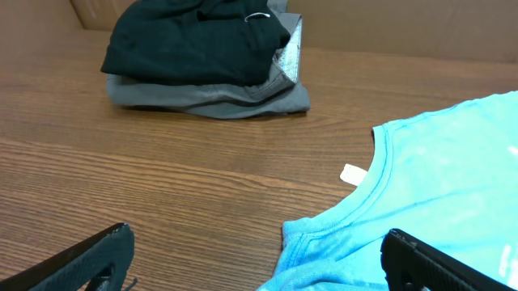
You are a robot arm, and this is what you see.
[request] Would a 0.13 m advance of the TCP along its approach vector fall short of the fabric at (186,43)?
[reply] Yep
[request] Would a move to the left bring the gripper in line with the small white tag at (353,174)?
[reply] Nope
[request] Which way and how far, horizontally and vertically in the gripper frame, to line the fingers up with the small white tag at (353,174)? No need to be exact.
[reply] 10 cm right, 8 cm down
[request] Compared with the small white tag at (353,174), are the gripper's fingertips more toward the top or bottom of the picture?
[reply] Bottom
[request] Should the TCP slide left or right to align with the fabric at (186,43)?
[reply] Left
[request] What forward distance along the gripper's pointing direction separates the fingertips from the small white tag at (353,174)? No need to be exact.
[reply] 17 cm
